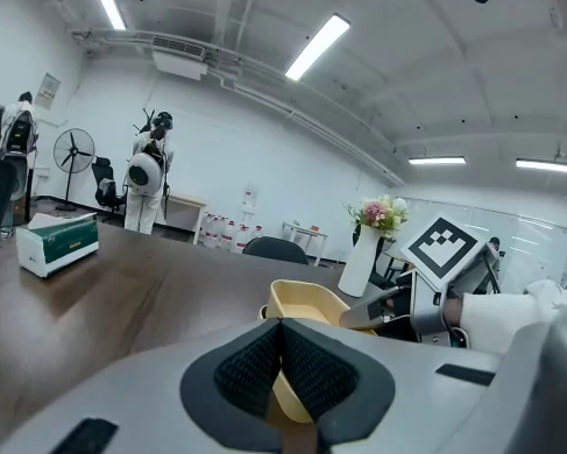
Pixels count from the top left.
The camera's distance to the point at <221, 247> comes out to 2.89 meters.
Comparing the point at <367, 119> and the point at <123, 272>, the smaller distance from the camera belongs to the point at <123, 272>.
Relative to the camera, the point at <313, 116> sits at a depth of 3.28 meters.
